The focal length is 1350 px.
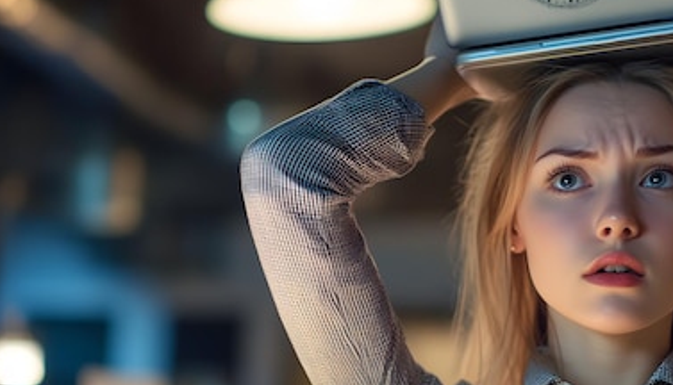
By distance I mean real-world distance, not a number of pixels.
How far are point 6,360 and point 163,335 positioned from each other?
17.1 inches

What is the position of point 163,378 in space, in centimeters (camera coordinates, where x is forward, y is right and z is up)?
(384, -49, -53)

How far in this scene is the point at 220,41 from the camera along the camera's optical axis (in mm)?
3847

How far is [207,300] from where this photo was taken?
3.95 m

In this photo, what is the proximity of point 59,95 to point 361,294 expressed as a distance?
2.97 metres

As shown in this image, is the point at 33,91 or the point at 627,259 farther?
the point at 33,91

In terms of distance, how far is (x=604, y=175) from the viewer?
1.12 m

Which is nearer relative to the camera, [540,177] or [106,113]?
[540,177]

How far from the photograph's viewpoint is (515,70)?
1192 mm

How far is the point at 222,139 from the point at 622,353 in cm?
289

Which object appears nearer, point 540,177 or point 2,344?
point 540,177

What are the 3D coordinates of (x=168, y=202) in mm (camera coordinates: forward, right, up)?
(3993, -490, -29)

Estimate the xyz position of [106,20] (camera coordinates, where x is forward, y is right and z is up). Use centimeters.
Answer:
(373, -62, 47)

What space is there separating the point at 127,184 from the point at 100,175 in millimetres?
81

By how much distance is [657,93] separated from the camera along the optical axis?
45.2 inches

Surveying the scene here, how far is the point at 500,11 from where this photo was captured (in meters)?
1.12

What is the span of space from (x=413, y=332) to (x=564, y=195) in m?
2.62

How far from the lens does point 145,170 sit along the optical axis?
3999mm

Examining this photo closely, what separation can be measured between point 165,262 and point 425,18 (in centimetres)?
177

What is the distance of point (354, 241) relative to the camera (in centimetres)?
114

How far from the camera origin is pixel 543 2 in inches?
43.2
